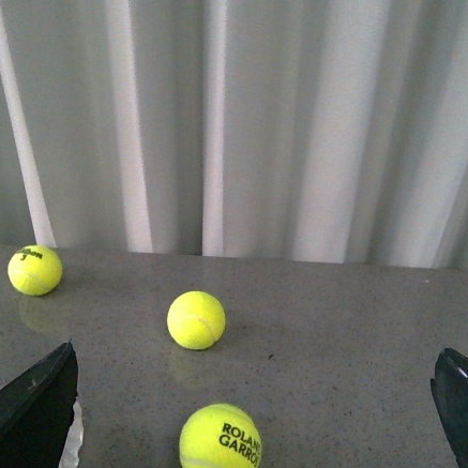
[request] From the tips of the fingers, how far forward along the approach axis is the tennis ball at column 219, row 438, in cm?
[reply] 13.9 cm
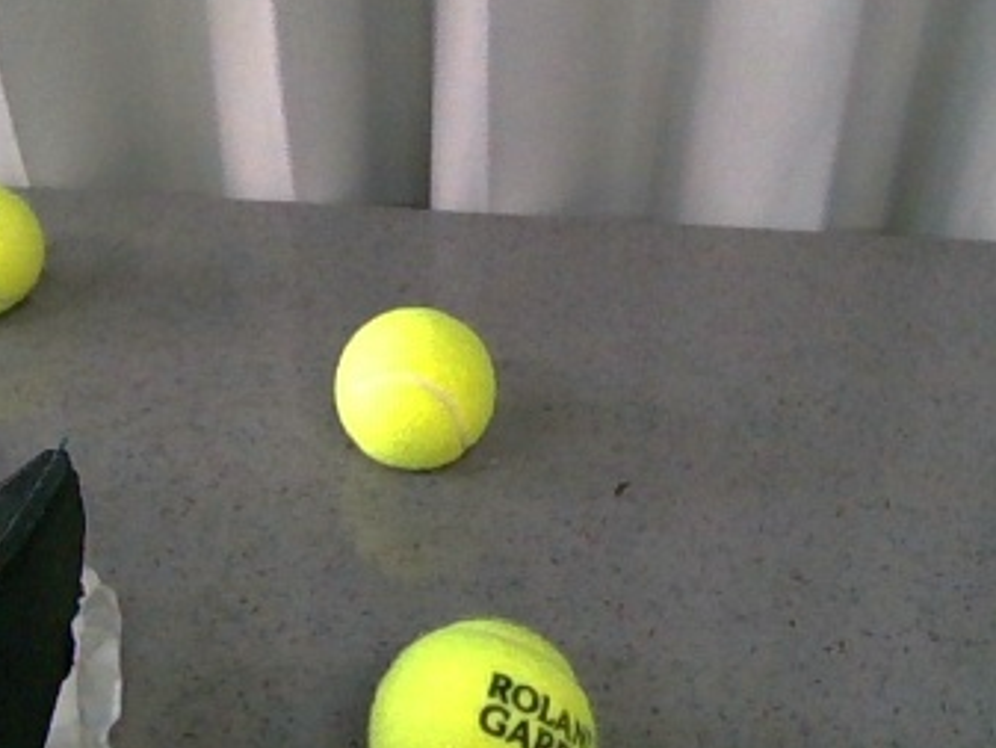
[request] From the tips of the fingers, how far forward along the approach axis is the tennis ball at column 480, row 731, in cm?
[reply] 13.4 cm
